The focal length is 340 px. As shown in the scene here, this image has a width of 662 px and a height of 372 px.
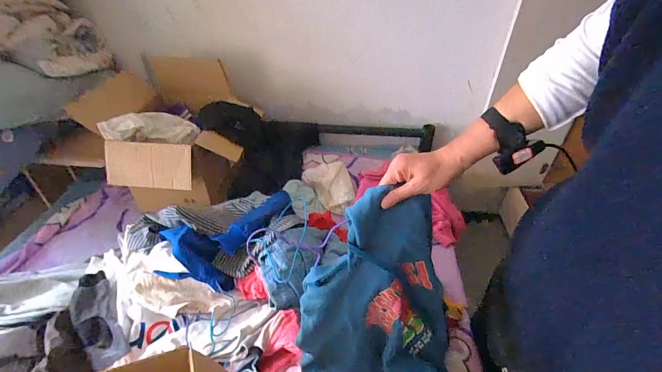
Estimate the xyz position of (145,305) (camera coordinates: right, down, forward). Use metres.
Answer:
(-0.456, 0.292, 0.833)

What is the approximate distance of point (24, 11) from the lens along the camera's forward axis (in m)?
1.13

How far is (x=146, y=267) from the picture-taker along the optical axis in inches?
34.96

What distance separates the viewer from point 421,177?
1.735 ft

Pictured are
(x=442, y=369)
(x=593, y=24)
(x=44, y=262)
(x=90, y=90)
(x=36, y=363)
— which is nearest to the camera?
(x=593, y=24)

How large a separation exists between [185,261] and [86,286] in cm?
31.3

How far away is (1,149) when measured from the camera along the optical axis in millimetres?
1029

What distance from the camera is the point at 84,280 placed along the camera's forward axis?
0.92 metres

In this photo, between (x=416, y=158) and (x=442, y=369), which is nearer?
(x=416, y=158)

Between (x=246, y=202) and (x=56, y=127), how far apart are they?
68.2cm

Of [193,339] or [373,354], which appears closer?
[373,354]

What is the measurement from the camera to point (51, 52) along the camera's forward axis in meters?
1.14

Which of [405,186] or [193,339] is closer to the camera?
[405,186]

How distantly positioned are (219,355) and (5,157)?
3.025 feet

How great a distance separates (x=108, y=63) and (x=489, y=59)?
150.3 centimetres

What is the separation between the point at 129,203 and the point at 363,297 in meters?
1.11

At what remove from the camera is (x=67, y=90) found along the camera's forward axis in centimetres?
117.1

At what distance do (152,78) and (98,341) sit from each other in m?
0.96

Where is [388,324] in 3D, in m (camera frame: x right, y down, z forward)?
(0.101, 0.244, 0.598)

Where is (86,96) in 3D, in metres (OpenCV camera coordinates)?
(-0.868, -0.317, 1.206)

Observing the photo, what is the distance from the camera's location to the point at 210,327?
2.725 feet

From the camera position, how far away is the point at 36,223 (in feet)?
3.87

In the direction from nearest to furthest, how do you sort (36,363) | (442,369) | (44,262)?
(442,369), (36,363), (44,262)
